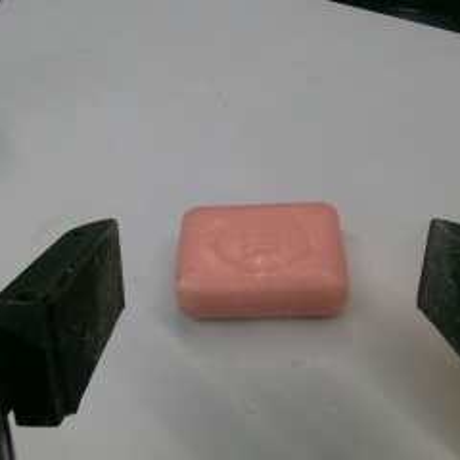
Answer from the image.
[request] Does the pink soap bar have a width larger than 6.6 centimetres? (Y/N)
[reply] N.
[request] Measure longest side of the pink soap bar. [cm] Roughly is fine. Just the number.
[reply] 7
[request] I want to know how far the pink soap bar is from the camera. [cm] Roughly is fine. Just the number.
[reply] 18
